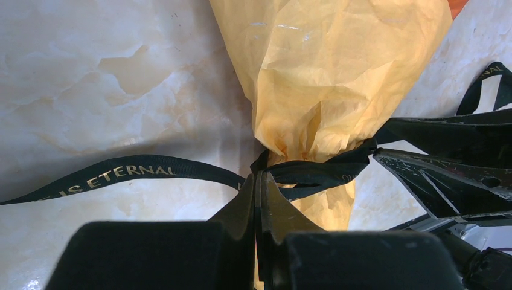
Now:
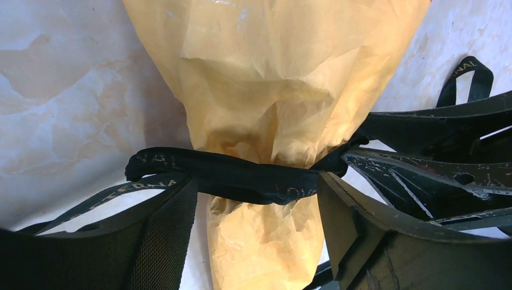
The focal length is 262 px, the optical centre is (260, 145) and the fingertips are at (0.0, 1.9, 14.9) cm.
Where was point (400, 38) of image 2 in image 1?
[424, 52]
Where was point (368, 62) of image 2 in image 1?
[397, 71]
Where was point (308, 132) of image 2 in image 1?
[344, 126]
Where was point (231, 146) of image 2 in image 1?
[280, 136]
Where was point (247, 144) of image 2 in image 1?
[293, 134]
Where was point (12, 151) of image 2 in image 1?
[114, 135]
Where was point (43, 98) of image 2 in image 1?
[138, 94]
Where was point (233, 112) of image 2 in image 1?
[286, 108]
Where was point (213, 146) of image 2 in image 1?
[267, 136]
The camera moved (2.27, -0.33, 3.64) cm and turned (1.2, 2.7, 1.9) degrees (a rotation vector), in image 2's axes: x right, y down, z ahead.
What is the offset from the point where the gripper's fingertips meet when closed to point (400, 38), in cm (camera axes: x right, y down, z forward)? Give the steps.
Same point in image 1: (424, 52)
Lens distortion: small, but the point shifts too little to triangulate reliably
Depth by eye ≈ 14.5 cm
Right of the camera = (x - centre x) × depth / focal length = (400 - 260) × 14.5 / 262 = 7.7 cm
Down from the camera = (y - centre y) × depth / focal length = (38 - 145) × 14.5 / 262 = -5.9 cm
From the fingertips = (right, down, depth) - fingertips = (7.7, -5.9, 14.5) - (0.0, 1.9, 14.9) = (7.7, -7.8, -0.4) cm
Between the fingers? no
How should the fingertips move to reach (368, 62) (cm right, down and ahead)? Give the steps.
Same point in image 1: (397, 71)
Lens distortion: small
With the camera's turn undone = (397, 71) rotated by (-1.2, -2.7, -1.9) degrees = (379, 74)
Parallax in y = 74 - 62 = 12 px
Pixels from centre = 74 - 145 = -71 px
Depth = (focal length × move down - pixels from centre × move ahead) / parallax = (262 × (-0.33) - (-71) × 3.64) / 12 = (-86.46 - (-258.44)) / 12 = 171.98 / 12 = 14.3 cm
Right of the camera = (x - centre x) × depth / focal length = (368 - 260) × 14.3 / 262 = 5.9 cm
Down from the camera = (y - centre y) × depth / focal length = (62 - 145) × 14.3 / 262 = -4.5 cm
From the fingertips = (right, down, depth) - fingertips = (5.9, -4.5, 14.3) - (0.0, 1.9, 14.9) = (5.9, -6.4, -0.6) cm
Between the fingers? no
